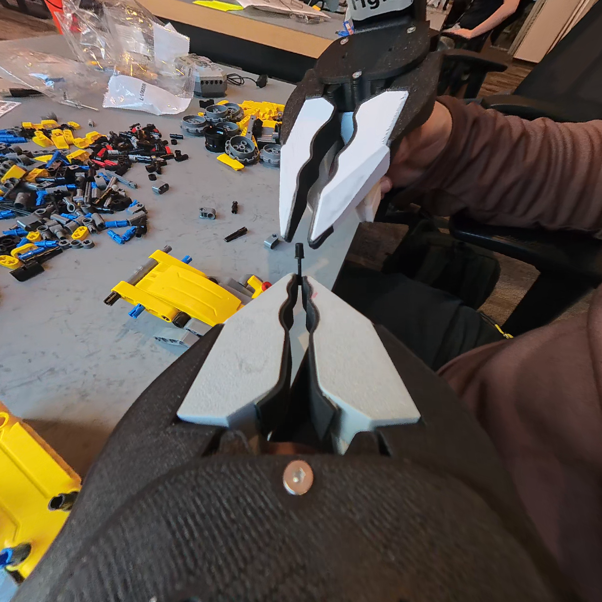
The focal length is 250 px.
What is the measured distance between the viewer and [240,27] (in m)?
0.507

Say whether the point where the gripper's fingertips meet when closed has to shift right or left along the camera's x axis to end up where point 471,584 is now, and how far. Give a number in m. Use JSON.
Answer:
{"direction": "right", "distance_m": 0.026}

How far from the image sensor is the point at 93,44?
375 mm

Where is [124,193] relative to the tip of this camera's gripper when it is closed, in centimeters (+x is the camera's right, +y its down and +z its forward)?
(-17.4, -9.1, 9.7)

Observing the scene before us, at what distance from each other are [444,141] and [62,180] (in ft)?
1.162

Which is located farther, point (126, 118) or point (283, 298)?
point (126, 118)

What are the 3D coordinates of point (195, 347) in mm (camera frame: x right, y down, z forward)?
(-35, 16, 85)

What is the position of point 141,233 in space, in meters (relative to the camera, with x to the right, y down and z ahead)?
(-0.138, -0.058, 0.218)

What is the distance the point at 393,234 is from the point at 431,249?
76.4cm

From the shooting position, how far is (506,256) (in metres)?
1.394

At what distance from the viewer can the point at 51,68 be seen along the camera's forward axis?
318 mm

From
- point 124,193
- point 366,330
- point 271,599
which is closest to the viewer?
point 271,599

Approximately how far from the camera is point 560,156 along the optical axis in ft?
0.811

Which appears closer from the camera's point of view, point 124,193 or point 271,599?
point 271,599

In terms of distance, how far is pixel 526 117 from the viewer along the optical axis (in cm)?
61.3

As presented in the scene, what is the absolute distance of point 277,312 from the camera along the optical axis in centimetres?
10.1

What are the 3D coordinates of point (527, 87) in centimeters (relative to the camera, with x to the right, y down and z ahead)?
(82.2, -77.7, 91.7)

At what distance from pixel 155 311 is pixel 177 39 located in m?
0.477

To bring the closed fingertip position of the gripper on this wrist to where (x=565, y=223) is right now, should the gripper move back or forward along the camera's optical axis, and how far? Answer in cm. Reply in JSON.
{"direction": "forward", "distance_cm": 12.9}

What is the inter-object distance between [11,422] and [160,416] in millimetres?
98

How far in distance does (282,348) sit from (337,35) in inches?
26.97

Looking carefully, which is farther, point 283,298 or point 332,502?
point 283,298

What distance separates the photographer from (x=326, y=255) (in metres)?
0.238

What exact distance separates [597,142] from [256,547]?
0.406m

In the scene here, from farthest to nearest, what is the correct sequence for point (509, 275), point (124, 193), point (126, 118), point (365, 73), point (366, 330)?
point (509, 275) > point (126, 118) > point (124, 193) > point (365, 73) > point (366, 330)

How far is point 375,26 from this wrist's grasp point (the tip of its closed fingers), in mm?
175

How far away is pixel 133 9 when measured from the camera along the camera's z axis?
0.364 m
